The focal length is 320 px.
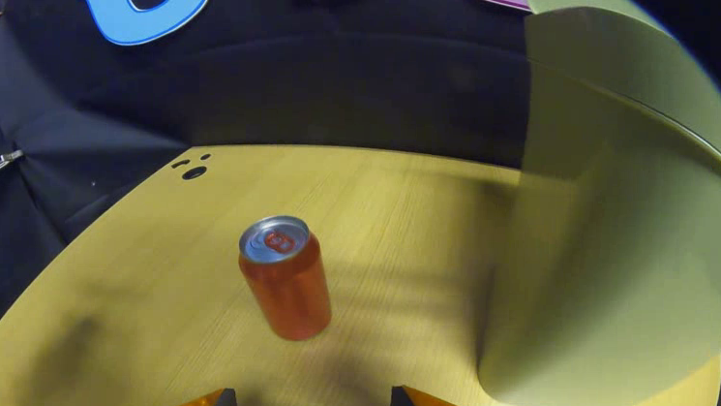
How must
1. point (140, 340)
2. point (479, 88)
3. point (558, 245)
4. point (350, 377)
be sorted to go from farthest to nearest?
point (479, 88) → point (140, 340) → point (350, 377) → point (558, 245)

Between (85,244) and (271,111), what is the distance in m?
0.440

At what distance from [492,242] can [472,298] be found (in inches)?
3.72

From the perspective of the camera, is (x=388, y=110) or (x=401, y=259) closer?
(x=401, y=259)

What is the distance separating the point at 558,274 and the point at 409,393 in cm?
9.4

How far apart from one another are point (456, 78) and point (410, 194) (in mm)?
203

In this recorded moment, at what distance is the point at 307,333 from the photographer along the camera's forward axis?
242 mm

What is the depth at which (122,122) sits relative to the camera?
595 millimetres

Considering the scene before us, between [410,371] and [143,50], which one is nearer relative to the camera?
[410,371]

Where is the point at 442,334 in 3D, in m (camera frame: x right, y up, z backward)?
(0.077, -0.126, -0.246)

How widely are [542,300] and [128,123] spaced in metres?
0.859

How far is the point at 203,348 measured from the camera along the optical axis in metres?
0.238

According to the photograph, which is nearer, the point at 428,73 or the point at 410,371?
the point at 410,371

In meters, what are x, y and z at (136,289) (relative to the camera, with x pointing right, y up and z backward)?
(-0.280, -0.111, -0.306)

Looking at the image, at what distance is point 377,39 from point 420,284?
35.6cm

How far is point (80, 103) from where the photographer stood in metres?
0.516

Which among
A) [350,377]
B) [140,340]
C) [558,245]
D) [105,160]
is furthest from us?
[105,160]

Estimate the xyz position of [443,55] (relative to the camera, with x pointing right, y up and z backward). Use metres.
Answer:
(0.119, 0.230, -0.370)

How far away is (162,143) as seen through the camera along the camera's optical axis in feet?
2.173

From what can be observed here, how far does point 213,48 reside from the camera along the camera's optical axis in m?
0.426

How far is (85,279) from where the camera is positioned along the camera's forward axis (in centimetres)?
32.2

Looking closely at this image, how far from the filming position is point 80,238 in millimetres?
415

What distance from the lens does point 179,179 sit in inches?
22.03
